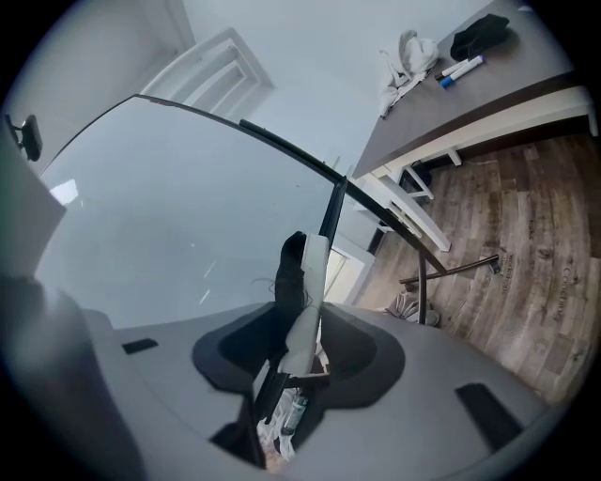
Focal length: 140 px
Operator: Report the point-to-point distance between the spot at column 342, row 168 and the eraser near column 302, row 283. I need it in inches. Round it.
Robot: 47
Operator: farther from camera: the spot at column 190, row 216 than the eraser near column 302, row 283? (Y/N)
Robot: Y
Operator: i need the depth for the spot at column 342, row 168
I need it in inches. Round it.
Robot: 43
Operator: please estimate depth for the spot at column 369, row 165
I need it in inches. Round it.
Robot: 17
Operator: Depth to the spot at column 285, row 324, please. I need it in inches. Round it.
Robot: 4
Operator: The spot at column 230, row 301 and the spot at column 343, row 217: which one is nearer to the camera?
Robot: spot at column 230, row 301
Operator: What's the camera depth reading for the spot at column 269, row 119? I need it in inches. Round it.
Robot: 38
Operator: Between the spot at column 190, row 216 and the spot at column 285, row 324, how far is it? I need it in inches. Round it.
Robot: 9
